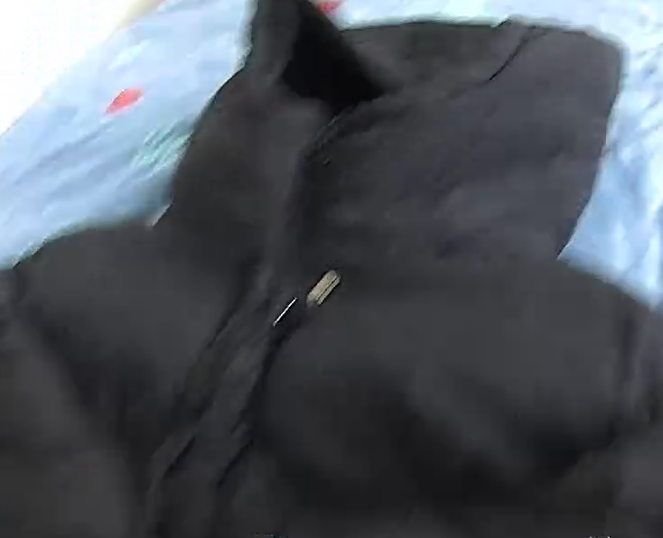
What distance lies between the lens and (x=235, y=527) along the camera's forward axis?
0.771ft

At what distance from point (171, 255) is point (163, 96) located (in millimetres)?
373

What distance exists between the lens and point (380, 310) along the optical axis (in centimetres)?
26.4

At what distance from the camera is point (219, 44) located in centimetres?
71.6

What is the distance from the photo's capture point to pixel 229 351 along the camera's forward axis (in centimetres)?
29.0

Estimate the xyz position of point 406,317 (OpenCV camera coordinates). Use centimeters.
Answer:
(3.5, 2.2, 25.1)

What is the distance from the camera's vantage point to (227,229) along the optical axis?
0.347 m

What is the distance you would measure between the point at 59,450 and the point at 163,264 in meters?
0.132

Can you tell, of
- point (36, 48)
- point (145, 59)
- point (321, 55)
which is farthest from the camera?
point (36, 48)

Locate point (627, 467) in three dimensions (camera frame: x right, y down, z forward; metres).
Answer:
(0.096, 0.062, 0.152)

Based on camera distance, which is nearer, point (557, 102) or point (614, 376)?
point (614, 376)

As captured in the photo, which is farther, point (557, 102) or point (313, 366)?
point (557, 102)

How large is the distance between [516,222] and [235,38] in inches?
22.63

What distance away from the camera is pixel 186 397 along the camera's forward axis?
287 mm

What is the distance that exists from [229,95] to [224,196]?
8.8cm

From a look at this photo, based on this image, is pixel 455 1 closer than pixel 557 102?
No

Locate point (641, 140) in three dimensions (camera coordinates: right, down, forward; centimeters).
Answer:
(23.3, -11.3, 37.7)

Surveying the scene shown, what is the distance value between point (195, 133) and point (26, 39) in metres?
0.991

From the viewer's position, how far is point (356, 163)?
30.7 cm

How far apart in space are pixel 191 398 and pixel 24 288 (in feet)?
0.514

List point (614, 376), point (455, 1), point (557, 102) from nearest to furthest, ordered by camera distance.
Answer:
point (614, 376)
point (557, 102)
point (455, 1)

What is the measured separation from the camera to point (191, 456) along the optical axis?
0.264m

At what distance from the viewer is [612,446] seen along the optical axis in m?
0.168
